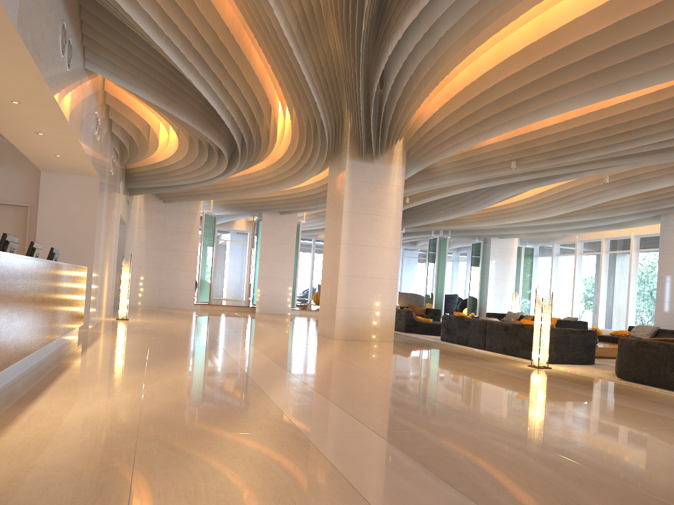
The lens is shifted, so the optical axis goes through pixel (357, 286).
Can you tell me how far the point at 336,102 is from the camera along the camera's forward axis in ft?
30.3

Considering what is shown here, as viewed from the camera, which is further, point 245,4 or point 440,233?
point 440,233

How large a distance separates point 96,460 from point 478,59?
692 centimetres

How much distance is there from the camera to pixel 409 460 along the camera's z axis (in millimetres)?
3313

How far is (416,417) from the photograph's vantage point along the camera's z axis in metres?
4.50

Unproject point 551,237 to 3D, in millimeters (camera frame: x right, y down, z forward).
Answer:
(7787, -1940, 23347)

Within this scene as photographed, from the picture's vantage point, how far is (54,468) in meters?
2.77

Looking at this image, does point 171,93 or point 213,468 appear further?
point 171,93

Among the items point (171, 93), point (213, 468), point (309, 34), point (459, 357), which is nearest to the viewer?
point (213, 468)

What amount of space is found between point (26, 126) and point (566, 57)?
634 centimetres

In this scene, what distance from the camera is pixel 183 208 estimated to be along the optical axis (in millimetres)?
19846

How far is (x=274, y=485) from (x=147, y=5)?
16.8 feet

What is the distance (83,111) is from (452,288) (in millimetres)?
25389

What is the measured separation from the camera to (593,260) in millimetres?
21621

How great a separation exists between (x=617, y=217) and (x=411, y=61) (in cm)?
1196

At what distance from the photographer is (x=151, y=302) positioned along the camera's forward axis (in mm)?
19550

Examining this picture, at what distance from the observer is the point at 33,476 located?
2644mm

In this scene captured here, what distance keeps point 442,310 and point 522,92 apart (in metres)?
15.6

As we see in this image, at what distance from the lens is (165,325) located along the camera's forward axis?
39.0ft

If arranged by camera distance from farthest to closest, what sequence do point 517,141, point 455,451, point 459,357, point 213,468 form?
point 517,141
point 459,357
point 455,451
point 213,468

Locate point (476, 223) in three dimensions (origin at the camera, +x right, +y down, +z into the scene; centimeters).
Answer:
(408, -216, 2002)

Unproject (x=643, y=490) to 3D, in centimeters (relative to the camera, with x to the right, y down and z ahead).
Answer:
(150, 107, 306)

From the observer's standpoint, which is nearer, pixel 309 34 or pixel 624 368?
pixel 309 34
